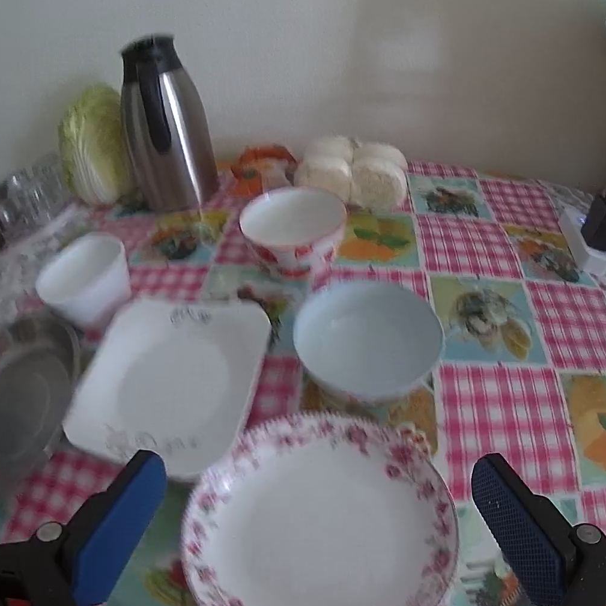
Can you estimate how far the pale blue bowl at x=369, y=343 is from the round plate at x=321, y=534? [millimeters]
Estimated: 157 millimeters.
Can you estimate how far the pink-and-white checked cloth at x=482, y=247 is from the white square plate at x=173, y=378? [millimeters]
Estimated: 385 millimeters.
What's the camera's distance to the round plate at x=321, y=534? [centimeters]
Close to 23.2 centimeters.
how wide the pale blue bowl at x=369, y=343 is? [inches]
Looks like 4.5 inches.
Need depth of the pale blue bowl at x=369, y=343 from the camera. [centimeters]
Roughly 30.5 centimeters from the viewpoint.
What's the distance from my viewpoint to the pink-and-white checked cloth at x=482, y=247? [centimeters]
41.9 centimeters.
